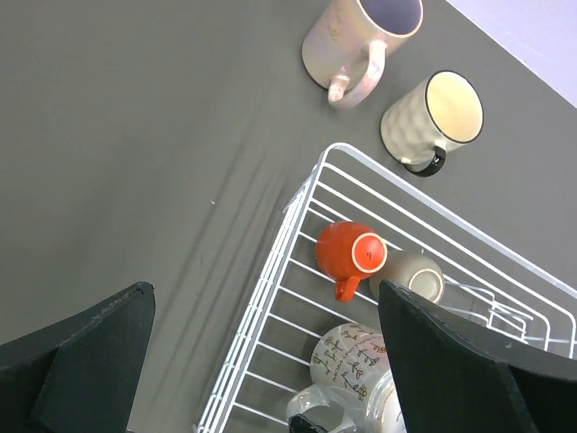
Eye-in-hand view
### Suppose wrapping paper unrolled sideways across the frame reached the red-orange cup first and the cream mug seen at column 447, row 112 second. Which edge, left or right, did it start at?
left

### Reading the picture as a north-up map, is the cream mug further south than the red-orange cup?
no

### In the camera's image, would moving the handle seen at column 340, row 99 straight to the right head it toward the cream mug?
yes

